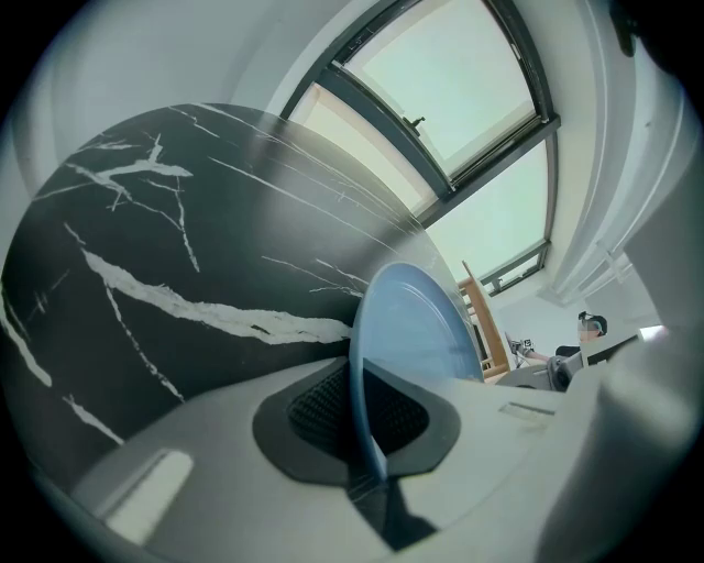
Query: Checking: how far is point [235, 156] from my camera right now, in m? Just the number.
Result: 0.138
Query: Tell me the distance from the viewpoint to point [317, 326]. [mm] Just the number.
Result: 113
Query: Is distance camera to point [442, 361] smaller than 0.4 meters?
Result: yep
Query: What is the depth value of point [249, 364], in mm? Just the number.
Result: 74
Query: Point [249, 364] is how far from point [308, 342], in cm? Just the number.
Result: 3.9
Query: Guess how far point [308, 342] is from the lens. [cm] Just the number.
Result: 10.3
